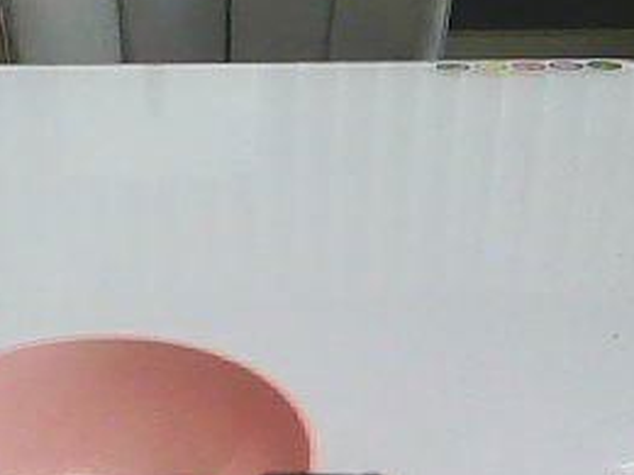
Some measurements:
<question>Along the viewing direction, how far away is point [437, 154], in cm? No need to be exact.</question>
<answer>75 cm</answer>
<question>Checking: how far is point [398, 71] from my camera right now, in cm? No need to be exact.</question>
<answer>90 cm</answer>
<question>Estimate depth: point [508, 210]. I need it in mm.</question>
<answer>672 mm</answer>
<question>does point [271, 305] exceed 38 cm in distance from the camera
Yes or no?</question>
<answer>yes</answer>
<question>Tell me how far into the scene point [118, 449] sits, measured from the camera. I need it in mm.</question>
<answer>396 mm</answer>
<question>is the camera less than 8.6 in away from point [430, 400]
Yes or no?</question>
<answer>no</answer>
